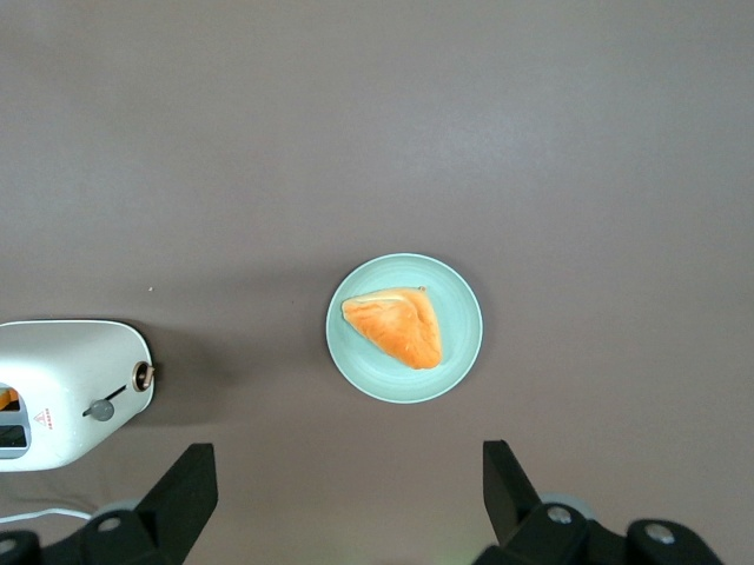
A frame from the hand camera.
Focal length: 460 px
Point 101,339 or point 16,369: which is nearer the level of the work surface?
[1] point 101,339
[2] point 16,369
1
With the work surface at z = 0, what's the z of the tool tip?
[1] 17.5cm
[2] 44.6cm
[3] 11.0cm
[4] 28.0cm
2
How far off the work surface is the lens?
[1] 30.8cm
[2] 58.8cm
2
